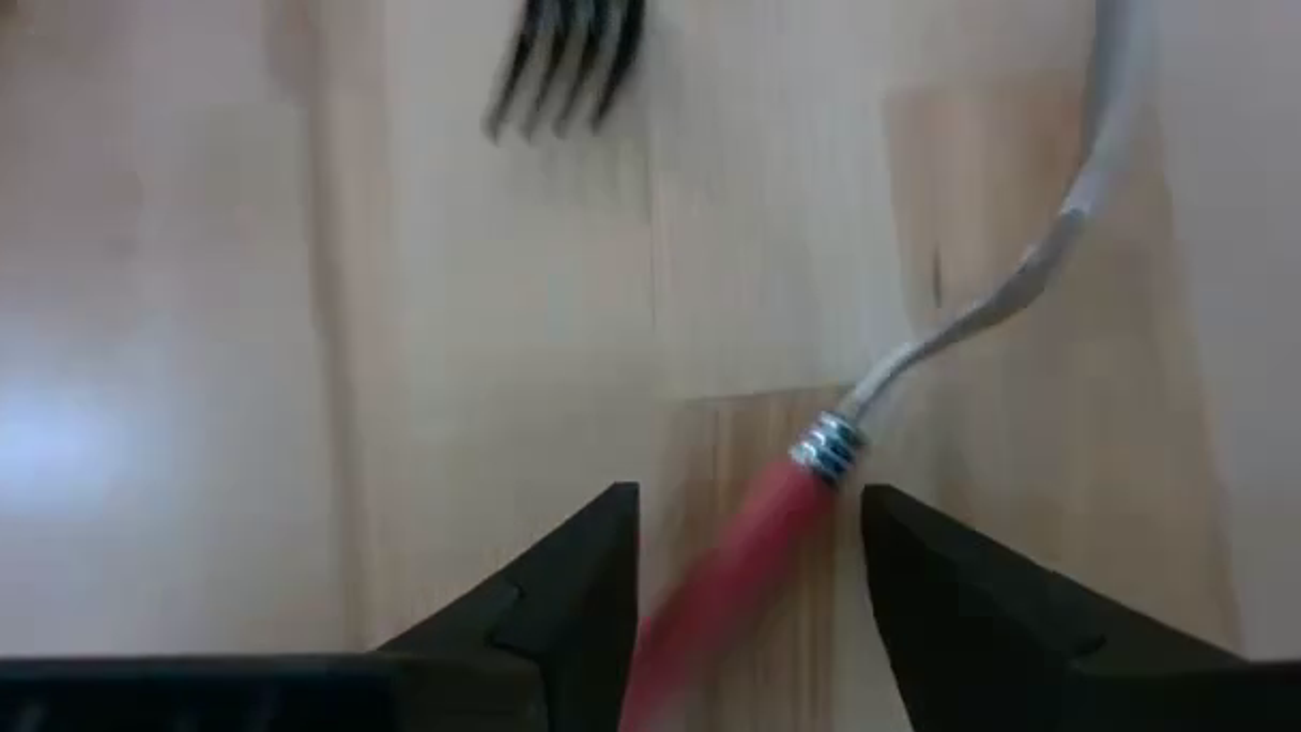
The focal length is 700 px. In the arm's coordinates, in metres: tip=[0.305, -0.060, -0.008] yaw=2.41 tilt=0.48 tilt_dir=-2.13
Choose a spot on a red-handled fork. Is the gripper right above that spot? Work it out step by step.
Red-handled fork: pixel (739, 568)
Spot straight below the gripper: (754, 512)
Error right in the image ≈ -0.003 m
Error up in the image ≈ -0.009 m
Image right, in the arm's axes = (cos(yaw), sin(yaw)) = (cos(2.41), sin(2.41)) = (-0.744, 0.668)
Image up, in the arm's axes = (-sin(yaw), cos(yaw)) = (-0.668, -0.744)
Move = error right × image right + error up × image up = -0.003 × (-0.744, 0.668) + (-0.009) × (-0.668, -0.744) = (0.008, 0.005) m
Target = tip + move = (0.305, -0.060) + (0.008, 0.005) = (0.313, -0.055) m
Distance to move = √(0.008² + 0.005²) = 0.009 m
Lined up (within 0.02 m)? 0.009 < 0.02, so yes
